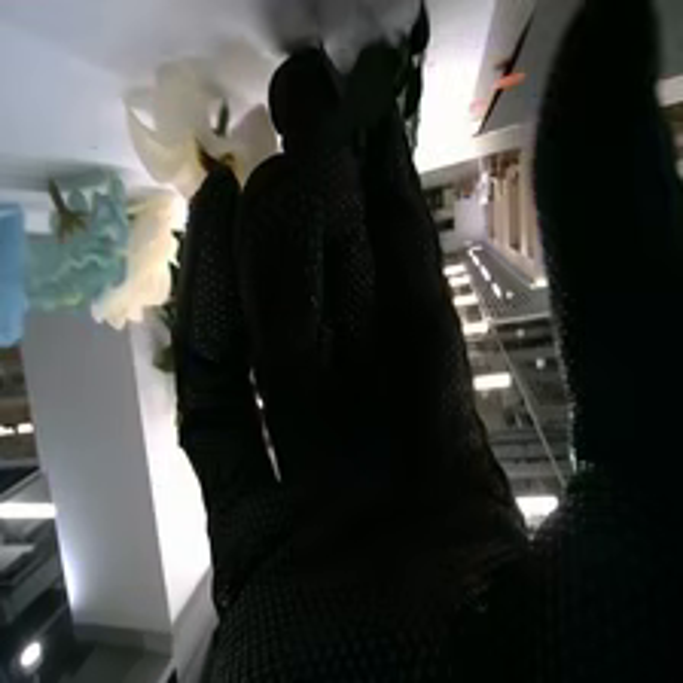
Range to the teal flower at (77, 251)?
roughly 0.151m
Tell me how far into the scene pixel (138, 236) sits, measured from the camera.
roughly 0.215m
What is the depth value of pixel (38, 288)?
roughly 0.150m
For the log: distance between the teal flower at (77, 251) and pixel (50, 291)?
roughly 0.015m
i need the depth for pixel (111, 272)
roughly 0.159m
